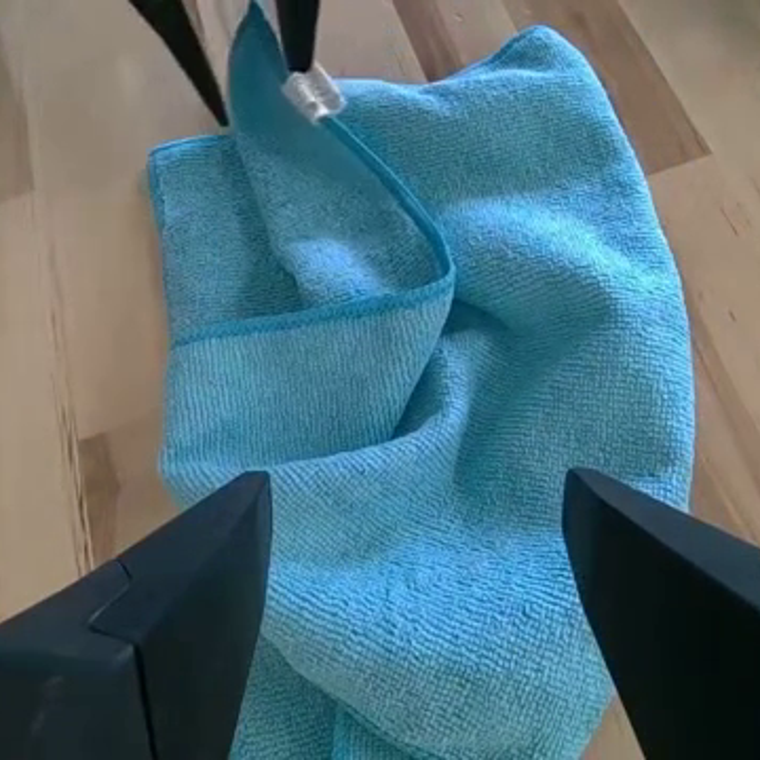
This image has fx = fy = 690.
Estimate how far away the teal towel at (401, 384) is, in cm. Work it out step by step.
Physical span ≈ 17.2 cm
Endpoints: (167, 384), (691, 384)
Apparent span = 691 − 167 = 524 px
Depth = focal length × physical span ÷ apparent span = 690 × 17.2 ÷ 524 = 22.6 cm
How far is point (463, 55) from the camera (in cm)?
29.9
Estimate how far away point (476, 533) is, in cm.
21.1
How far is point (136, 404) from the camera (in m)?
0.266
